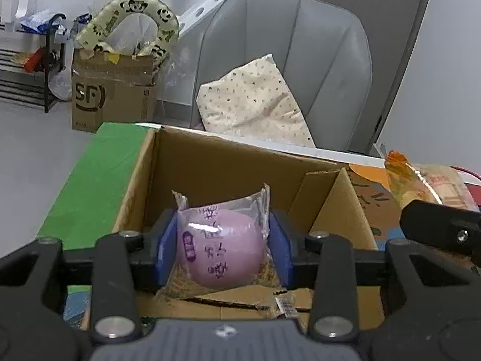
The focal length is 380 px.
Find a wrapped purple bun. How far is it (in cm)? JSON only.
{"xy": [221, 248], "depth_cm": 13.4}
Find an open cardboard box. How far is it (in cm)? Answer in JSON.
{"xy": [249, 176], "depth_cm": 29.7}
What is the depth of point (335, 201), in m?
0.28
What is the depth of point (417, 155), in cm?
170.2
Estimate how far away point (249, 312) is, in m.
0.26
